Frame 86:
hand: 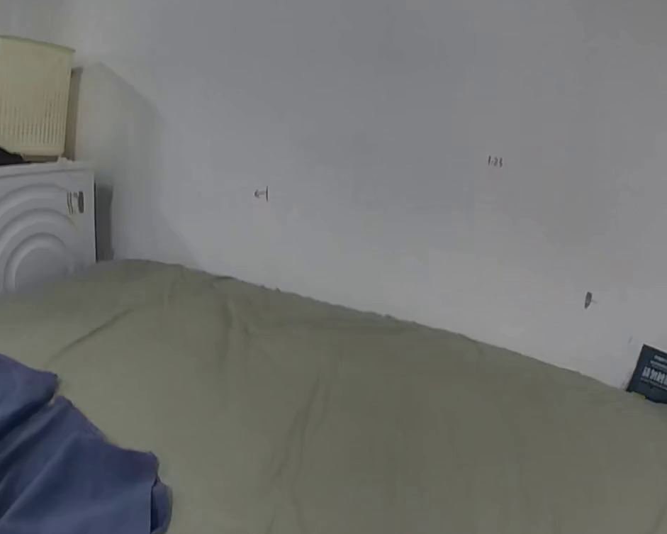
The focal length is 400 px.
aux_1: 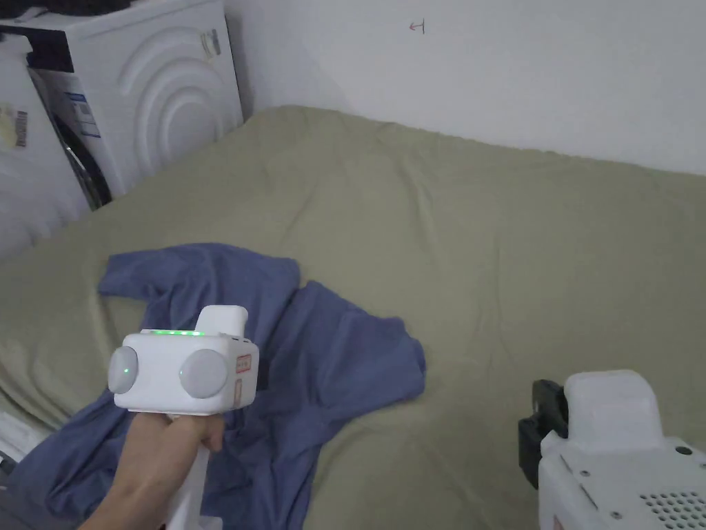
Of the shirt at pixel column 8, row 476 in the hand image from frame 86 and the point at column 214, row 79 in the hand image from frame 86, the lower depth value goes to the shirt at pixel column 8, row 476 in the hand image from frame 86.
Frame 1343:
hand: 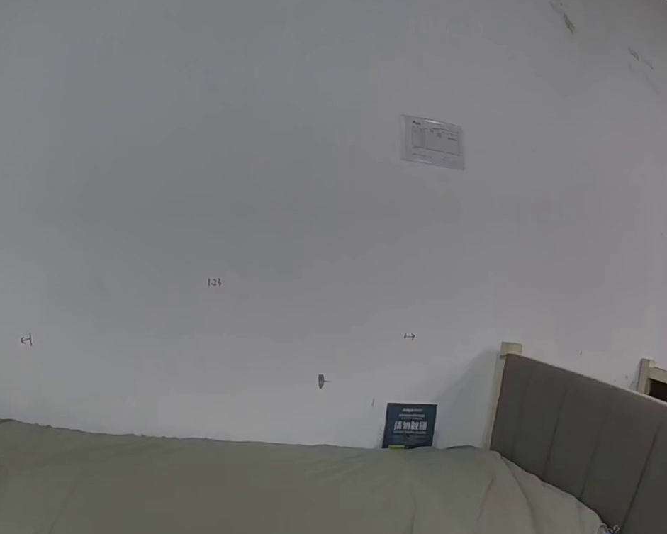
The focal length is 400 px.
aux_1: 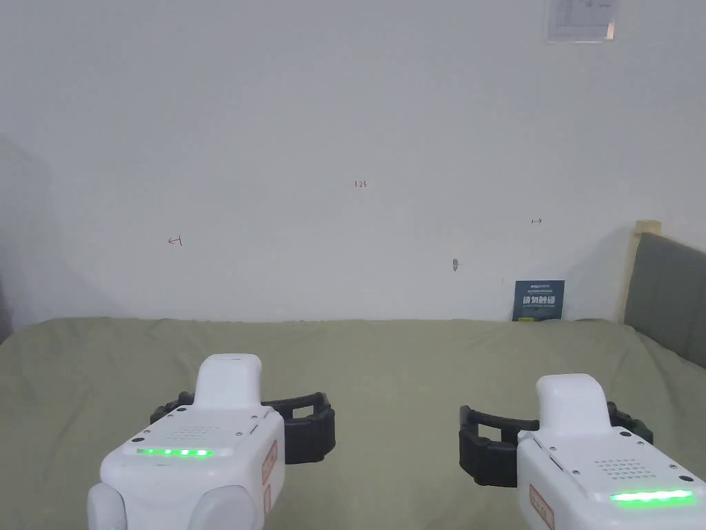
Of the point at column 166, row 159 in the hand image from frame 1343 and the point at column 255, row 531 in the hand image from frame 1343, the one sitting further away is the point at column 166, row 159 in the hand image from frame 1343.
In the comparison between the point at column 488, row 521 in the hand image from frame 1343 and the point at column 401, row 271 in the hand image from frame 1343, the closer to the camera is the point at column 488, row 521 in the hand image from frame 1343.
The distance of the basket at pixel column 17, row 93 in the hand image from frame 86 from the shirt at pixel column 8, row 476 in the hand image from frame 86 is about 137 centimetres.
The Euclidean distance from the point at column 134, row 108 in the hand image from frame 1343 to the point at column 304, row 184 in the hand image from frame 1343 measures 61 centimetres.
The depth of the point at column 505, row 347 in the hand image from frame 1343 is 126 centimetres.
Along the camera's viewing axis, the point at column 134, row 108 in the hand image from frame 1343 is 117 centimetres out.
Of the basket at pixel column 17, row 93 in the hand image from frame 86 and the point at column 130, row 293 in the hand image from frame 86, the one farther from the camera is the basket at pixel column 17, row 93 in the hand image from frame 86.
